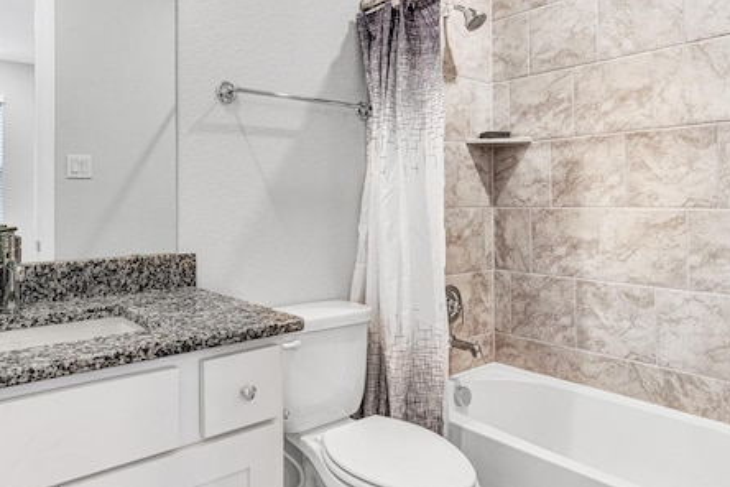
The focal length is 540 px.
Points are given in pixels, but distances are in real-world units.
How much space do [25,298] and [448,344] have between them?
1367 mm

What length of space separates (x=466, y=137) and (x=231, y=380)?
5.59ft

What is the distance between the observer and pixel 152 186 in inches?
60.7

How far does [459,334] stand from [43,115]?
186 centimetres

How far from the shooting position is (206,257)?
1.67 m

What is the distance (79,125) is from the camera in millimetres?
1420

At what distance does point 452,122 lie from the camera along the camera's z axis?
242cm

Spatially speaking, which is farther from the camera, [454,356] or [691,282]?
[454,356]

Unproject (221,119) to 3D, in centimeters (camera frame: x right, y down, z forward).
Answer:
(-46, -40, 167)

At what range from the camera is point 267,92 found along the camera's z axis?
173 centimetres

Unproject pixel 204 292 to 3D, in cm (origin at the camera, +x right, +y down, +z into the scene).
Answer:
(-48, 14, 157)

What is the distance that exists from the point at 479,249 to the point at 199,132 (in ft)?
4.74

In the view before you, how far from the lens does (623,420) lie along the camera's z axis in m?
2.15

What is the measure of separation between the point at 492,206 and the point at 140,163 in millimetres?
1659

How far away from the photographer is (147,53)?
151cm

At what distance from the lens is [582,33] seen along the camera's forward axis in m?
2.25

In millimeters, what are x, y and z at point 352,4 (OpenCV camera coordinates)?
(-50, -919, 2023)

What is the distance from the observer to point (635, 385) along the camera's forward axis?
2.20m

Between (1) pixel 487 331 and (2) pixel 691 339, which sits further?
(1) pixel 487 331

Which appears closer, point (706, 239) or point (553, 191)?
point (706, 239)

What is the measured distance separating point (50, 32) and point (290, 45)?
2.54 feet
